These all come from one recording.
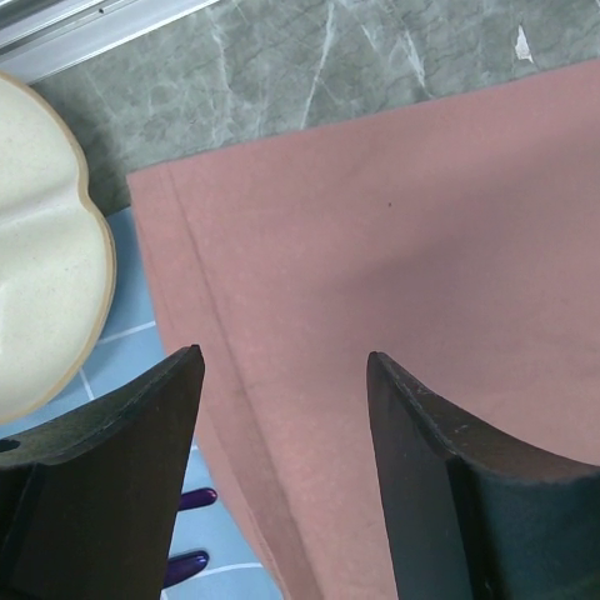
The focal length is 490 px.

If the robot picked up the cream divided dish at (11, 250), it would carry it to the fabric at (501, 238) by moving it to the right in the frame.
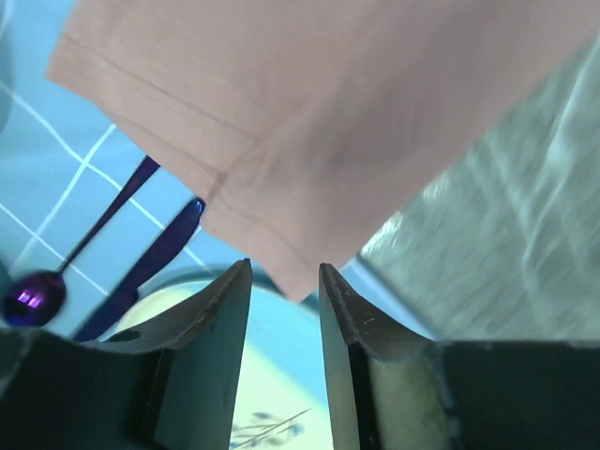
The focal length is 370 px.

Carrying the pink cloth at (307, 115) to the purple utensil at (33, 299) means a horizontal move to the left in the frame.
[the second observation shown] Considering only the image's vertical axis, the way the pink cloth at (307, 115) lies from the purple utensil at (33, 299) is up.
